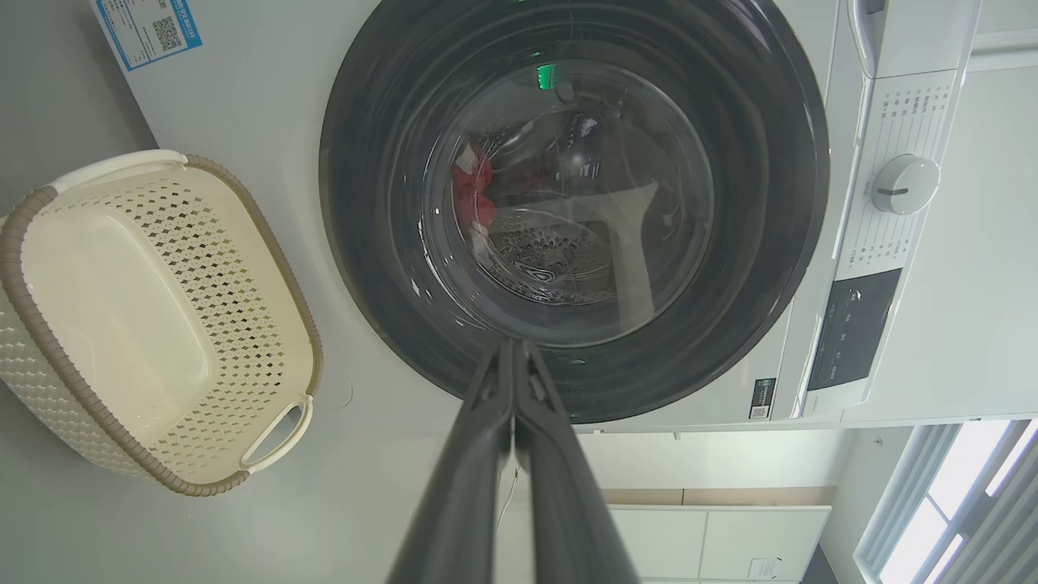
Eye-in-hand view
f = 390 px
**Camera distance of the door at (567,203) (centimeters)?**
43.8 cm.

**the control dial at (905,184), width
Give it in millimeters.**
49 mm.

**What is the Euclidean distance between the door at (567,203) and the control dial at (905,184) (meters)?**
0.301 m.

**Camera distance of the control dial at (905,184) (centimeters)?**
31.9 cm.

